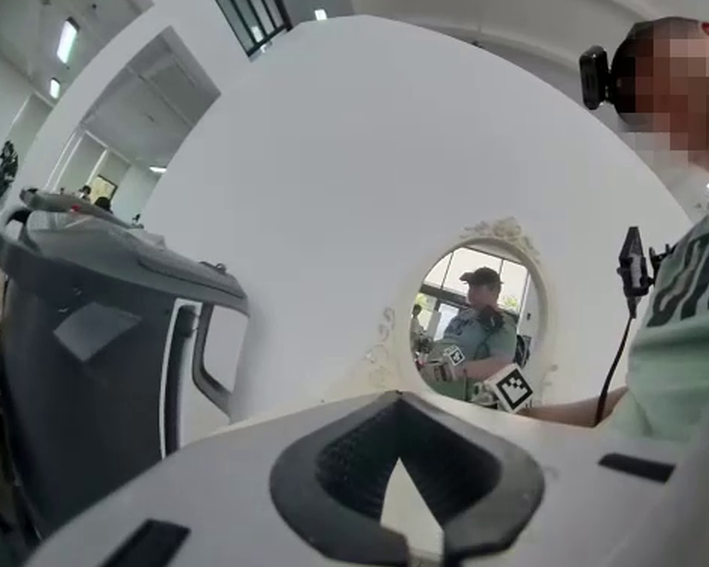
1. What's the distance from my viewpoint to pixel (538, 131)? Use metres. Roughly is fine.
Roughly 0.75 metres
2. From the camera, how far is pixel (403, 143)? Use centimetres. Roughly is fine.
Roughly 91 centimetres
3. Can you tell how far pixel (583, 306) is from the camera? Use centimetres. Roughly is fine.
Roughly 55 centimetres
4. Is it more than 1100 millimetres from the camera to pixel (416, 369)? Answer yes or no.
No
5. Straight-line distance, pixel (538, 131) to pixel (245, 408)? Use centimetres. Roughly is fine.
Roughly 182 centimetres
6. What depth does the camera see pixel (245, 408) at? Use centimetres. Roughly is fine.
Roughly 84 centimetres
